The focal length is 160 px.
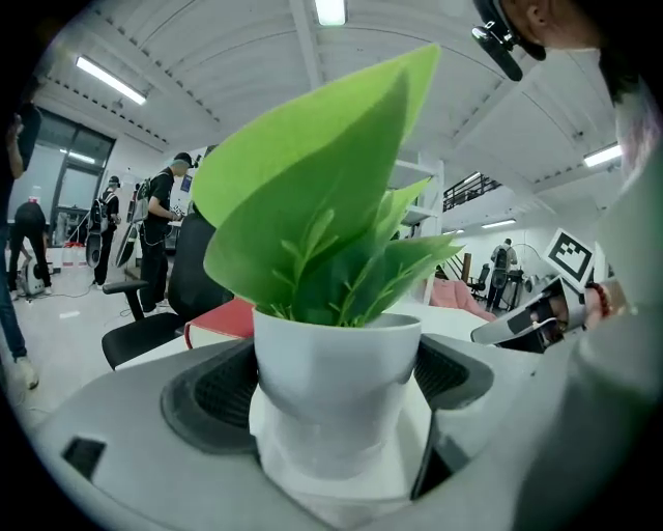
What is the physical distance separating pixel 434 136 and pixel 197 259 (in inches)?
115.78

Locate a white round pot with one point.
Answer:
[337, 384]

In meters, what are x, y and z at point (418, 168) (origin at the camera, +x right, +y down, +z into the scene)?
(0.765, -0.868, 1.222)

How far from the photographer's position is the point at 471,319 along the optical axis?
1.516ft

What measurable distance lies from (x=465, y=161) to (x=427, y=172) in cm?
135.7

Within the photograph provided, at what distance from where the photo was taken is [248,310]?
0.22m

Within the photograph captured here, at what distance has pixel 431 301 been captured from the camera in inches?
55.30

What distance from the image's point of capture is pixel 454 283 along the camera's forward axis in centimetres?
165.0

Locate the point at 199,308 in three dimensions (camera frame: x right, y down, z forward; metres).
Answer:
(-0.678, 0.231, 0.621)

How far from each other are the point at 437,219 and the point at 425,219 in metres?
0.35

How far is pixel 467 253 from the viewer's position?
11.523 ft

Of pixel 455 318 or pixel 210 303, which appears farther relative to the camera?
pixel 210 303

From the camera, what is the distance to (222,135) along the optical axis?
1.94 meters

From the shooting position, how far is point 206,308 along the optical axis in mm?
628

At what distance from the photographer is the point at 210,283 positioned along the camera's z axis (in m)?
0.64

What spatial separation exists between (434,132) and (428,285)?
7.125 feet
